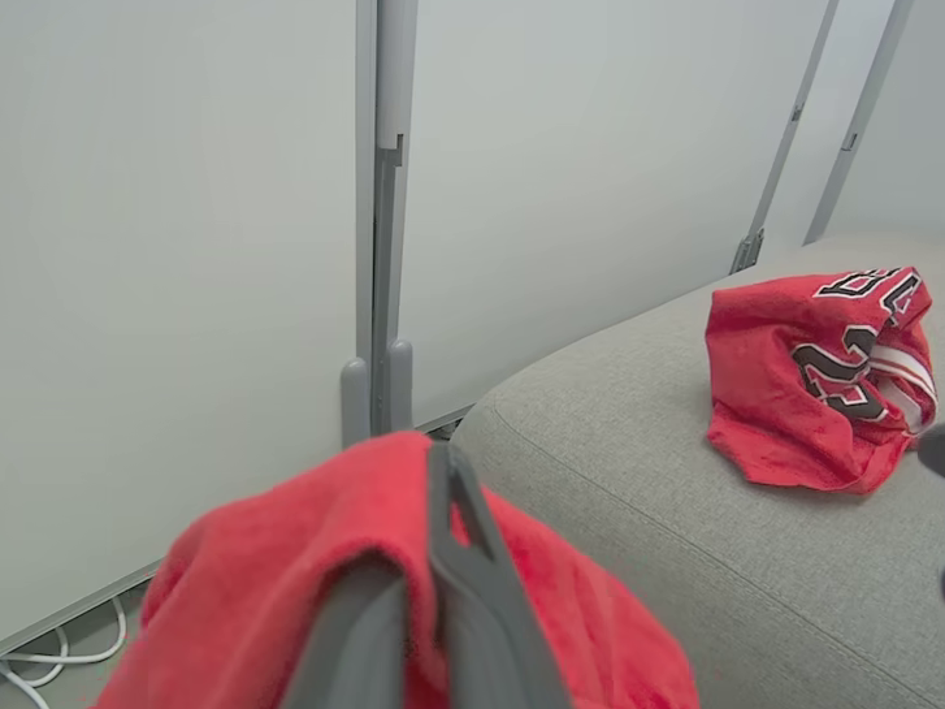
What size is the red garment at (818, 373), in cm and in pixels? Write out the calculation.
Real size ≈ 15.1 cm
Edges: (813, 276), (825, 489)
Size in pixels = √((825 − 813)² + (489 − 276)²) = 213 px
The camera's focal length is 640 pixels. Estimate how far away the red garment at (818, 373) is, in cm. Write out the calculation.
Distance = focal length × real size / size in pixels = 640 × 15.1 / 213 = 45.4 cm
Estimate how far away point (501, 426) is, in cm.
56.2
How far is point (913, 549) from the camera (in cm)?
40.8
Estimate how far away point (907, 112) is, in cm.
115.8
